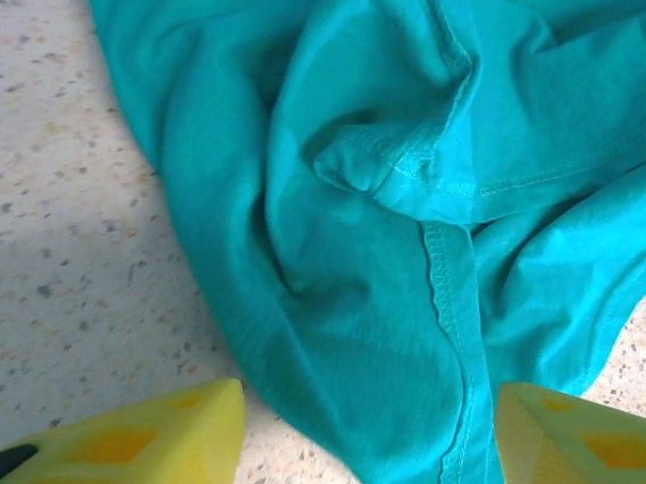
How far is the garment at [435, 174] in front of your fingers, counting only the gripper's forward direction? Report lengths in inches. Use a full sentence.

The remaining forward travel before the fingers are even with the garment at [435, 174] is 2.6 inches.

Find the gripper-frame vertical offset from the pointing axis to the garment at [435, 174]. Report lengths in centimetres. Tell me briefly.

Shift 2.8 centimetres up.

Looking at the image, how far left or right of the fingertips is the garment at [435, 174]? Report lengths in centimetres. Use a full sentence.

Relative to the jaws, the side-to-side position of the garment at [435, 174] is 2.0 centimetres right.

